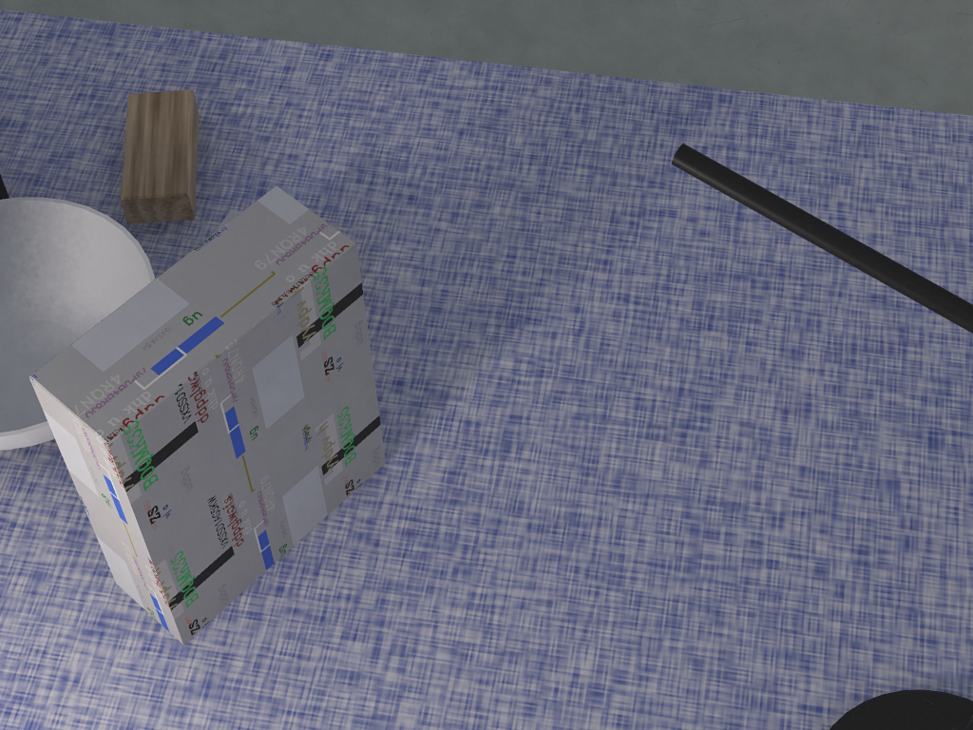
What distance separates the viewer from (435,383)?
1.066 meters

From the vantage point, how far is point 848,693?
3.069ft

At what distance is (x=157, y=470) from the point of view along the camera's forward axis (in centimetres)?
83.6

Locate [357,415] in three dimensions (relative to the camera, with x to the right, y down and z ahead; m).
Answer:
(-0.074, 0.029, 0.968)

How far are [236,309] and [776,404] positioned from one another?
37.8cm

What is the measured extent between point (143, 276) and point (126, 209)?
0.095 meters

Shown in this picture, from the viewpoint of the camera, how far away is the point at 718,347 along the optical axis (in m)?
1.077

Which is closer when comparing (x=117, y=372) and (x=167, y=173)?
(x=117, y=372)

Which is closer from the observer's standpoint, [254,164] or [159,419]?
[159,419]

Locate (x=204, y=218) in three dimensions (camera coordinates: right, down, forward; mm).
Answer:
(-194, -101, 1152)

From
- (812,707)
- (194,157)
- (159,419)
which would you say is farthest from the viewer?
(194,157)

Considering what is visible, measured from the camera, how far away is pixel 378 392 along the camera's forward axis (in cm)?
106.3

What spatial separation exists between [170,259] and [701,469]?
1.265 ft

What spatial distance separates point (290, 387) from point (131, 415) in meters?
0.112

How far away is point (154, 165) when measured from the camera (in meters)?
1.144

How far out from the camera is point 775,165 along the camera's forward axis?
1168 millimetres

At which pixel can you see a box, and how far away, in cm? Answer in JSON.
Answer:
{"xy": [220, 411], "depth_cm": 85.1}

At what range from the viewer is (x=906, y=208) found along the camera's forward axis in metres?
1.142
